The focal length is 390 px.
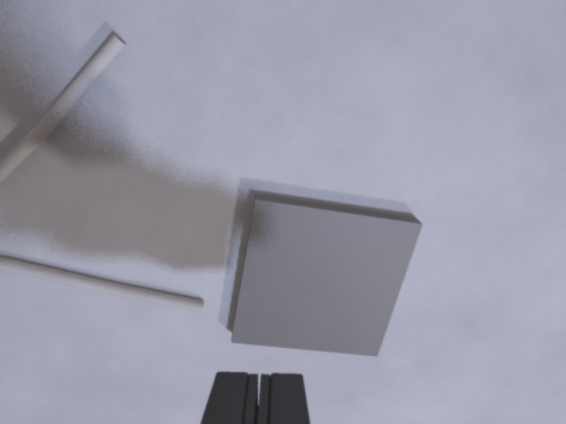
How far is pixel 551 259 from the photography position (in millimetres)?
174

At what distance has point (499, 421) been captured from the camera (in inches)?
8.32

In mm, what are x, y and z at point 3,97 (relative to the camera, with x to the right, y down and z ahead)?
(-95, -39, 132)

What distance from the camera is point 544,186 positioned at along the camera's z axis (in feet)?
0.525

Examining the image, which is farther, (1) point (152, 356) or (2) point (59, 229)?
(1) point (152, 356)

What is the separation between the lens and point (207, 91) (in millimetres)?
136

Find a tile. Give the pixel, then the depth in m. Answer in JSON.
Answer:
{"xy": [321, 276], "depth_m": 0.160}

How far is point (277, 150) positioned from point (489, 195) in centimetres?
8.9

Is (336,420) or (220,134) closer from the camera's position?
(220,134)

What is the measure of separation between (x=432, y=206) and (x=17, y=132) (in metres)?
0.158

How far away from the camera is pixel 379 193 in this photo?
15.6cm

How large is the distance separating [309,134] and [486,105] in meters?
0.067

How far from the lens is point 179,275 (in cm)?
16.3

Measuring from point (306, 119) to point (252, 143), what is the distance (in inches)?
0.85

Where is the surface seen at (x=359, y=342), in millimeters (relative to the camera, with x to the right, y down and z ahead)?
(34, 58, 174)

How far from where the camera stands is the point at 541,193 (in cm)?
16.1

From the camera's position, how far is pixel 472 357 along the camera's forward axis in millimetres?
192

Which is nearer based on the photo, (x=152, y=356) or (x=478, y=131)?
(x=478, y=131)
